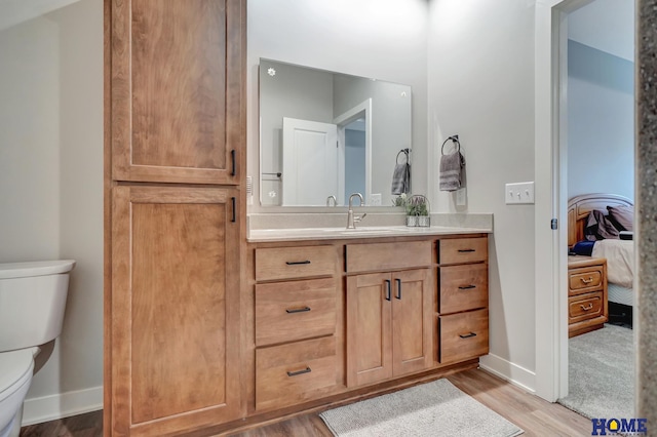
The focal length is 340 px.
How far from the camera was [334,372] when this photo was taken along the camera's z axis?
64.2 inches

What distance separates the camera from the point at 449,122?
2.41 metres

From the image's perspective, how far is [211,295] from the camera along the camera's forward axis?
4.68 feet

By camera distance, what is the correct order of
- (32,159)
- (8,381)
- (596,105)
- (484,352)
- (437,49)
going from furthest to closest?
(596,105) > (437,49) > (484,352) > (32,159) > (8,381)

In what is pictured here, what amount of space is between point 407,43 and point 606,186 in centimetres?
299

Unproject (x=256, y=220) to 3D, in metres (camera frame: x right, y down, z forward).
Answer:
(-0.44, 0.01, 2.08)

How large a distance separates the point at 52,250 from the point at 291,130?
4.63ft

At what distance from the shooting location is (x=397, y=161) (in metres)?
2.52

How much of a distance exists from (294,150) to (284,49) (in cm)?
63

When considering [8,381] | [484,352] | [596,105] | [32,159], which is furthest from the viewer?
[596,105]

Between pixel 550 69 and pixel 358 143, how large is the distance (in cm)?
115

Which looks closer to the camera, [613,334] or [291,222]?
[291,222]

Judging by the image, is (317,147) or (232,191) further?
(317,147)

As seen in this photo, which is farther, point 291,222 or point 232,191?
point 291,222

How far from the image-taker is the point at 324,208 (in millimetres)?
2285

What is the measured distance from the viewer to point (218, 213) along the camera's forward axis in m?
1.44

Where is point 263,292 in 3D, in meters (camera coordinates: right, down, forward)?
(-0.29, 0.33, 1.51)

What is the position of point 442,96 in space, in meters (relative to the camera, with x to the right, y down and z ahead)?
(0.83, -0.88, 2.46)

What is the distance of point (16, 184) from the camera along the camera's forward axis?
159 cm

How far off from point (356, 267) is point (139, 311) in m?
0.96

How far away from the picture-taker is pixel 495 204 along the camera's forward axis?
2055 mm

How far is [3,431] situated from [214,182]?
1.13 m

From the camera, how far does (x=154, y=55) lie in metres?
1.35
